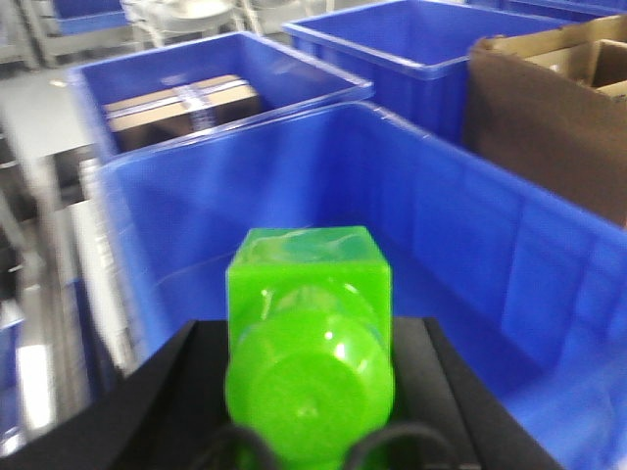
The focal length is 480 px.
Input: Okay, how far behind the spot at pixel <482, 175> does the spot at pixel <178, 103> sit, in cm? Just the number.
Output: 46.1
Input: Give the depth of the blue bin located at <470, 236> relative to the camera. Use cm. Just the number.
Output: 47.3
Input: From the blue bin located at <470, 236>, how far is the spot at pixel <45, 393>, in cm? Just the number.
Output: 43.4
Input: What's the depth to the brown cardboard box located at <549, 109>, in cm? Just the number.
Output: 56.8
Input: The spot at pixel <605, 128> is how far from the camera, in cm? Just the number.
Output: 50.4
